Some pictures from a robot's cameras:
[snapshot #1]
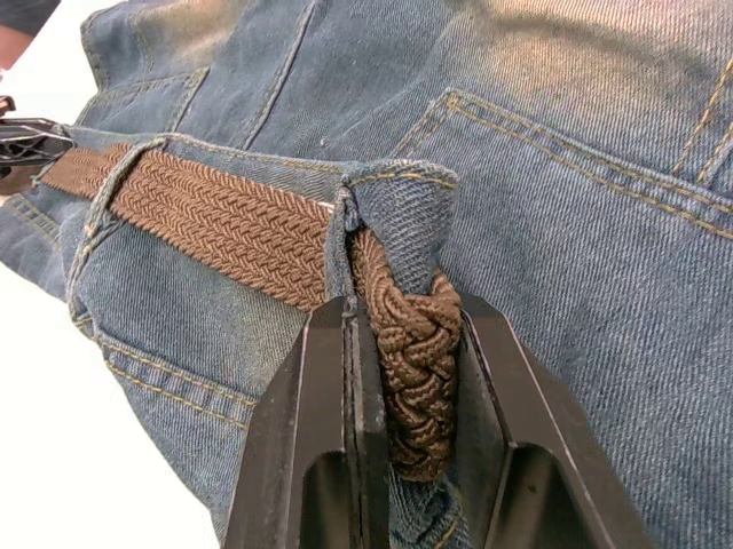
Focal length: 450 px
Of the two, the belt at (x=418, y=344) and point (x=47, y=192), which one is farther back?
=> point (x=47, y=192)
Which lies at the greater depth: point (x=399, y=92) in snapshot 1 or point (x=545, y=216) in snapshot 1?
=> point (x=399, y=92) in snapshot 1
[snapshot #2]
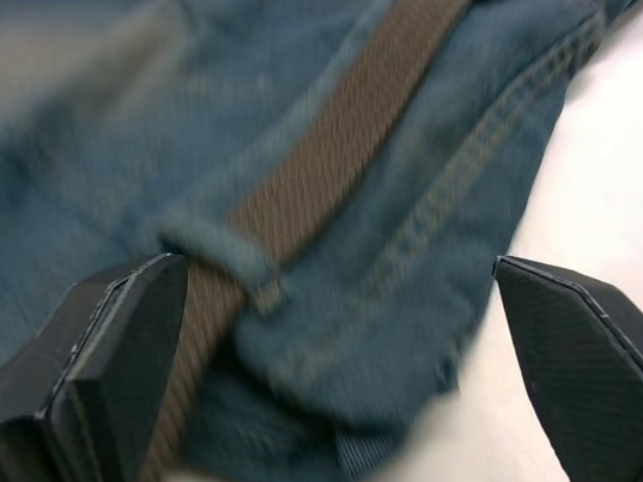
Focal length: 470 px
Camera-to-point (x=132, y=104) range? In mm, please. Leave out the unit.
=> 184
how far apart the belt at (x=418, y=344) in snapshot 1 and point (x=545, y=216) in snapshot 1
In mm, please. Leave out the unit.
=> 56
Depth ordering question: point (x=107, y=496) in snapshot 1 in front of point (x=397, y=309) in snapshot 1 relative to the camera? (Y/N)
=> N
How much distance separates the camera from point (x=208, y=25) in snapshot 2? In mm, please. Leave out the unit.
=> 209
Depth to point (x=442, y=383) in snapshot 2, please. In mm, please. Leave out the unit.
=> 111
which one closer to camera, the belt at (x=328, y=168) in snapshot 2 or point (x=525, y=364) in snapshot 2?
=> point (x=525, y=364) in snapshot 2
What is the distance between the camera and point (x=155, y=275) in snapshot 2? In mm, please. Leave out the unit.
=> 80
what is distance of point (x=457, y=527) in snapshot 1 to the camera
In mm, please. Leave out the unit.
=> 83
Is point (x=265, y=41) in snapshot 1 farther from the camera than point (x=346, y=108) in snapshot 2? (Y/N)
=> Y
